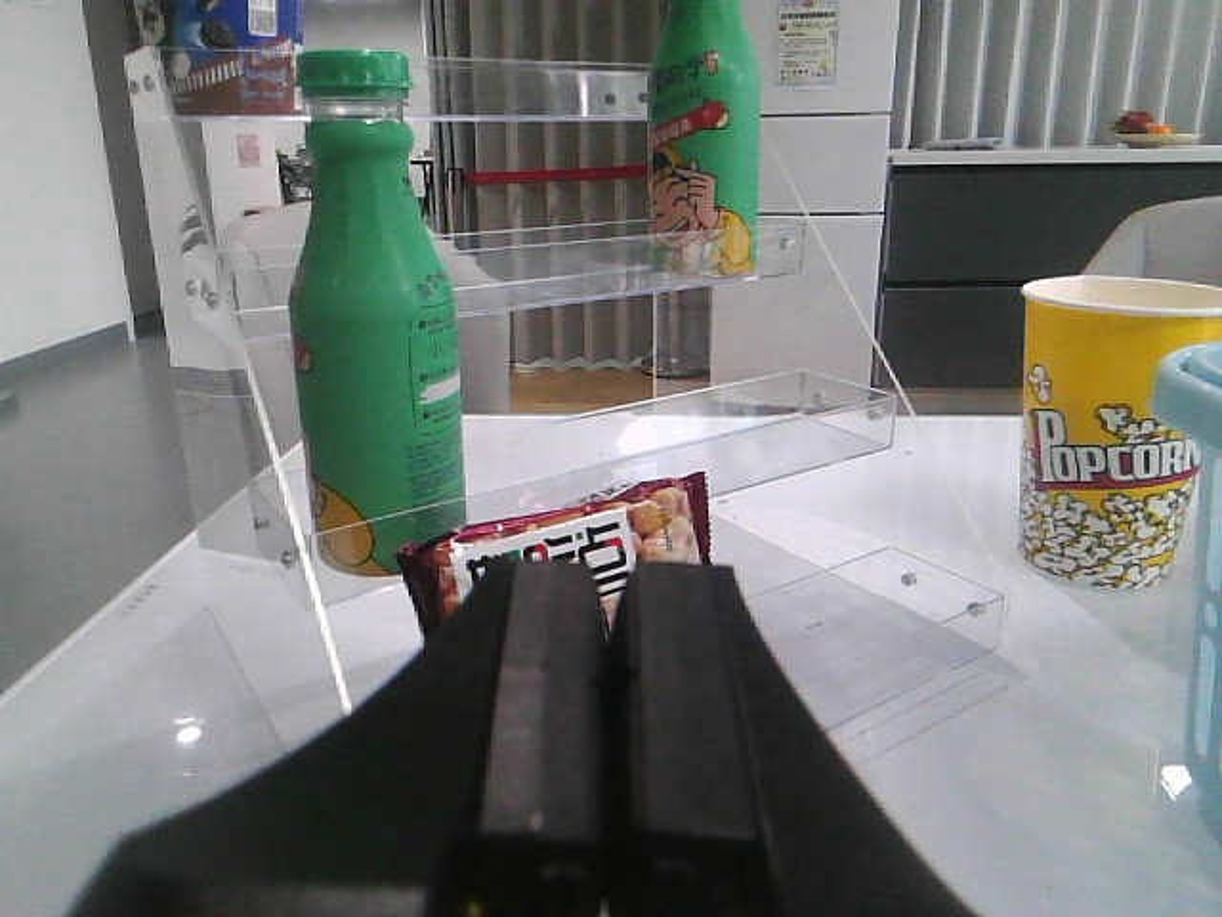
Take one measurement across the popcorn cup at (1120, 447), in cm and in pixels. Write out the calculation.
Real span ≈ 19.6 cm
Edges: (1119, 589), (1122, 278)
Apparent span = √((1122 - 1119)² + (589 - 278)²) = 311 px
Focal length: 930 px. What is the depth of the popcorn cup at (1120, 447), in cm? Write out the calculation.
Distance = focal length × real span / apparent span = 930 × 19.6 / 311 = 58.6 cm
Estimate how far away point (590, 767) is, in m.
0.078
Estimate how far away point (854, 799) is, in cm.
7.5
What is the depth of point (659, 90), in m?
0.527
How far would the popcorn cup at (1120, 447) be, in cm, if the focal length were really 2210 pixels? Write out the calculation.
Distance = focal length × real span / apparent span = 2210 × 19.6 / 311 = 139.3 cm
